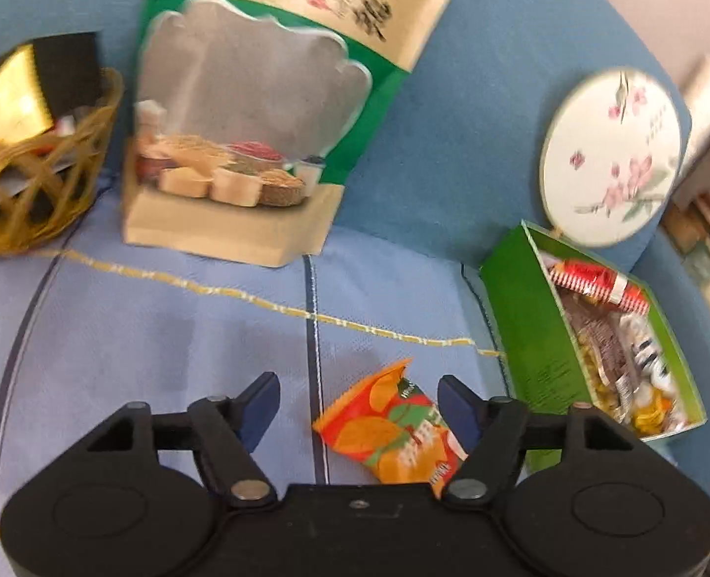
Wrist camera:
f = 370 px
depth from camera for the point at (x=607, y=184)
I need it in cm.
29.9

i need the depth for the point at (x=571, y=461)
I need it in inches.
2.4

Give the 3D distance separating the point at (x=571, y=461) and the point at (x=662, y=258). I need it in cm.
50.7

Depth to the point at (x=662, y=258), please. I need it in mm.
380

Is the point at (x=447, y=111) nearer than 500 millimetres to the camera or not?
Yes.

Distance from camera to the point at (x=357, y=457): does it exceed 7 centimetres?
Yes.

